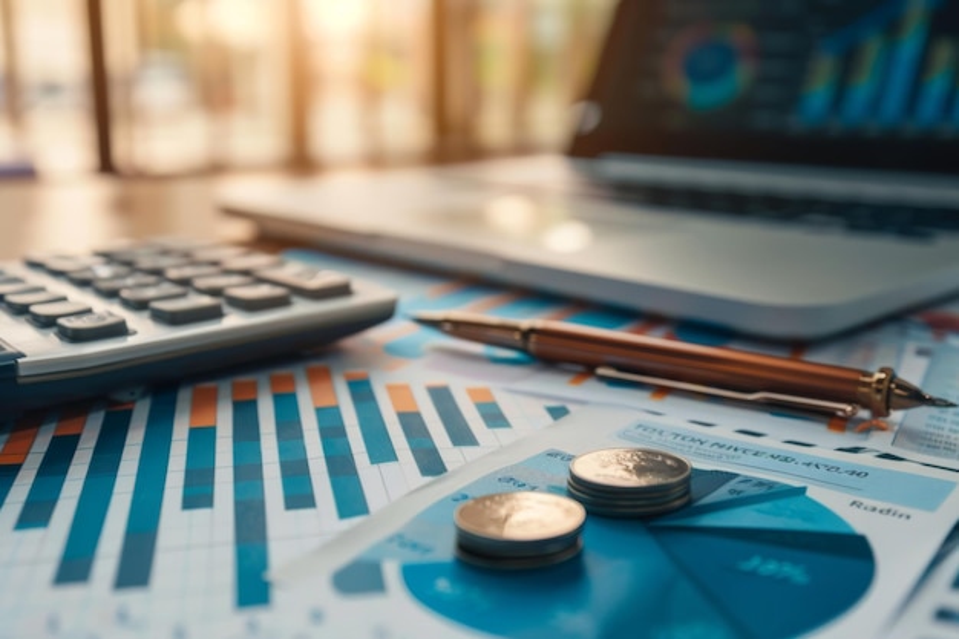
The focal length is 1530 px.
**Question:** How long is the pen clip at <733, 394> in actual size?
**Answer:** 2 inches

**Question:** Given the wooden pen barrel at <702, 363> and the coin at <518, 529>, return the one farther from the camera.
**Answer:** the wooden pen barrel

